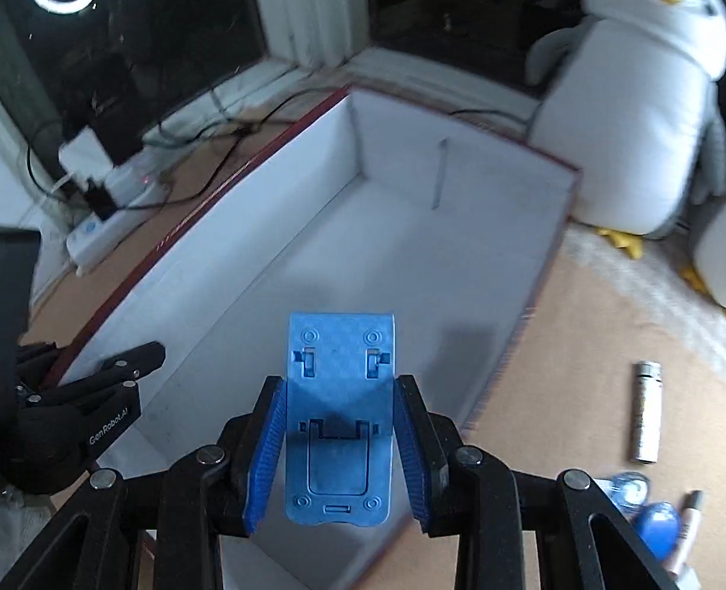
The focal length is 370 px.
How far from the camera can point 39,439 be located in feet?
0.299

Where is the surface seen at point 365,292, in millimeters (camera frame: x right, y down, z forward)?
(2, -2, 278)

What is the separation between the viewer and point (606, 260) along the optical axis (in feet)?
0.946

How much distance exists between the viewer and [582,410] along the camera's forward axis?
22.4 centimetres

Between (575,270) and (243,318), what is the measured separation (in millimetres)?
282

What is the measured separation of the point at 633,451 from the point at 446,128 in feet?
0.915

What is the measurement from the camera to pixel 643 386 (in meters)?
0.219

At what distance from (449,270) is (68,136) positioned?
1.278ft

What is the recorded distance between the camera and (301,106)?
424 millimetres

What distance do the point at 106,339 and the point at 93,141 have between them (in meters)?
0.239

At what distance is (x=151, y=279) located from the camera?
18.2 cm

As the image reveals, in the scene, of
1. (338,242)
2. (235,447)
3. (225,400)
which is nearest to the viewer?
(235,447)

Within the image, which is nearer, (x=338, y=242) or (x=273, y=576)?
(x=273, y=576)

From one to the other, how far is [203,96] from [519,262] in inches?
17.34

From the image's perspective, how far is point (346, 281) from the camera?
0.284 m

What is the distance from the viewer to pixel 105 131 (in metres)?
0.269

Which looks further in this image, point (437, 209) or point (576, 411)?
point (437, 209)

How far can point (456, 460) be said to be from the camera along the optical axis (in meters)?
0.075

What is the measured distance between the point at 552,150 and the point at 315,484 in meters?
0.319

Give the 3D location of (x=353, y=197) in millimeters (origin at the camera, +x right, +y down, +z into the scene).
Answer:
(-8, -89, 328)

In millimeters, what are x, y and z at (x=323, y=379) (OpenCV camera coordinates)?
(-14, 30, 128)

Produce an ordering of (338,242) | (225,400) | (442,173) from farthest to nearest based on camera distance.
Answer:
(338,242) → (442,173) → (225,400)

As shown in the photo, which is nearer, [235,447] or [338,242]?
[235,447]
